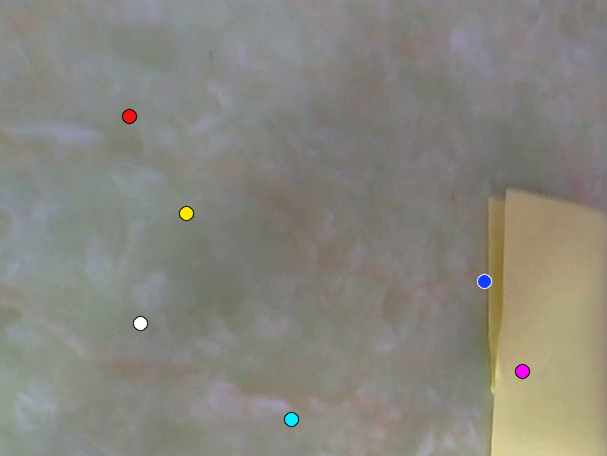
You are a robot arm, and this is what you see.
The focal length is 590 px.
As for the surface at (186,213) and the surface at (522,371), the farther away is the surface at (522,371).
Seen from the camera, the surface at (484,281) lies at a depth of 30 cm.
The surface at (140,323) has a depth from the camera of 21 cm.
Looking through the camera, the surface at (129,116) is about 22 cm away.
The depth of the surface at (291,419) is 23 cm.
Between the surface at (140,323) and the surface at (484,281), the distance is 18 cm.
